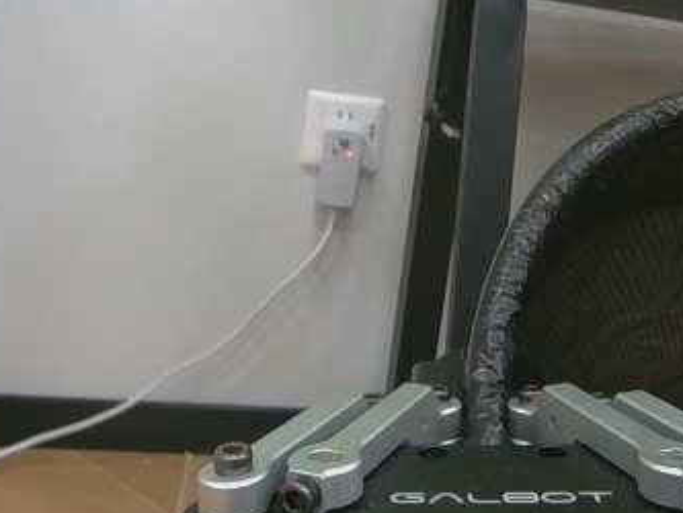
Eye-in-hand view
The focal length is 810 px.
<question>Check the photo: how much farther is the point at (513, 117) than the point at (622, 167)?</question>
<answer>About 16.0 in.</answer>
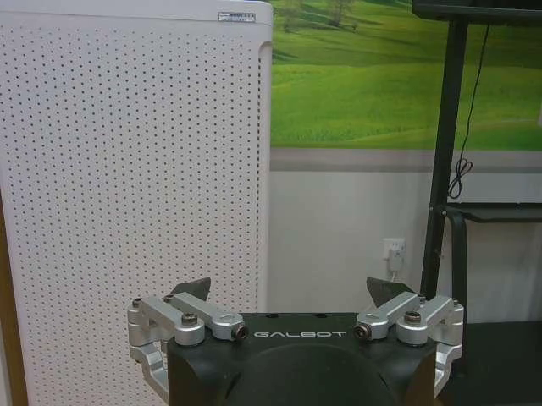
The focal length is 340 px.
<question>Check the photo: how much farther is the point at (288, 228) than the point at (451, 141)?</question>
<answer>About 6.9 in.</answer>
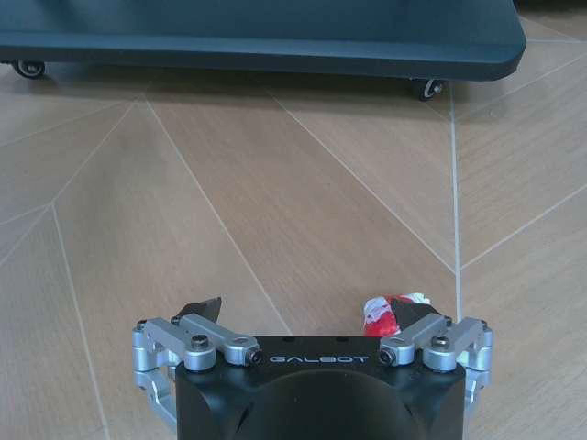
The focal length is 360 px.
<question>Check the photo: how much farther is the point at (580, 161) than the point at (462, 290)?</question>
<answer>About 2.8 in.</answer>
